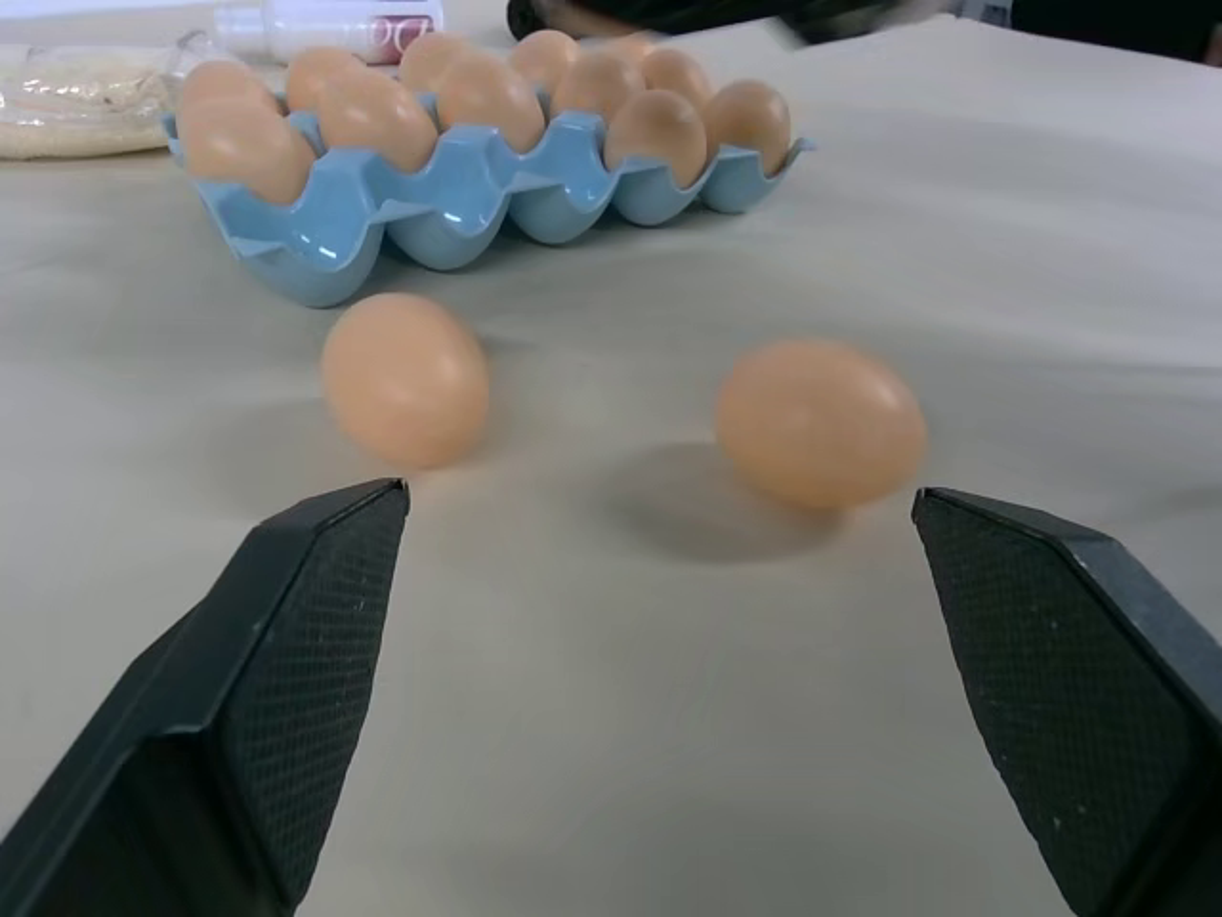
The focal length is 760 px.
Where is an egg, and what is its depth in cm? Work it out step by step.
Pixel: (405, 367)
Opposite edges: (323, 383), (487, 383)
Apparent size = 487 - 323 = 164 px
Actual size ≈ 4.2 cm
Depth = focal length × actual size / apparent size = 760 × 4.2 / 164 = 19.5 cm
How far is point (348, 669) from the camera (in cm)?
7.9
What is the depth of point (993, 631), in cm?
8.3
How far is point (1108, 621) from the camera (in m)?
0.066
